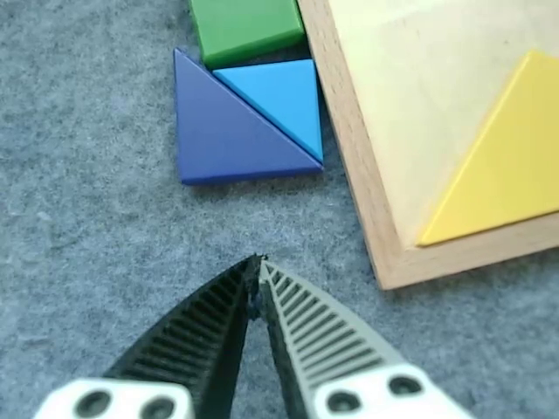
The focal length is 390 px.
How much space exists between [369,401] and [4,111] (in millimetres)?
159

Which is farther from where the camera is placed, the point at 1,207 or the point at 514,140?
the point at 1,207

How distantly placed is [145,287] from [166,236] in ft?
0.063

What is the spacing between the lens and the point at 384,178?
12.3cm

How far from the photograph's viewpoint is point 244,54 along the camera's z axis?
0.133 metres

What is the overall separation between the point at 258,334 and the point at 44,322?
0.077 meters

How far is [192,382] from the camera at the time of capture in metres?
0.079

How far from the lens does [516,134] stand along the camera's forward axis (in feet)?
0.385

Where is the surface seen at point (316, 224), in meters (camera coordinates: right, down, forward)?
(0.012, 0.005, 0.131)

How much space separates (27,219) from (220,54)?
0.301ft

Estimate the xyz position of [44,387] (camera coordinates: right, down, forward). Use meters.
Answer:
(-0.083, 0.063, 0.140)

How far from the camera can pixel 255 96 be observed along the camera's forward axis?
0.417 feet

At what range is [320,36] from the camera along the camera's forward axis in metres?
0.128

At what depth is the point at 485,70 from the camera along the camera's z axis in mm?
126

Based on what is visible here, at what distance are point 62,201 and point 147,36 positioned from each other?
6.7 cm

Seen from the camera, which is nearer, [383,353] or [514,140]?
[383,353]

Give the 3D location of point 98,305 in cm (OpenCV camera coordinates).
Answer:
(-6.4, 3.3, 13.9)

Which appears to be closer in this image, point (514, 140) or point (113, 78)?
point (514, 140)

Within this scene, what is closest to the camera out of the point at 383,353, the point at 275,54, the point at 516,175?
the point at 383,353

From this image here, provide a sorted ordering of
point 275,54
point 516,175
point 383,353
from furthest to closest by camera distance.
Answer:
1. point 275,54
2. point 516,175
3. point 383,353

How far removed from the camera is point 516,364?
12.1cm

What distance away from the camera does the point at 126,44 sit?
5.66 inches
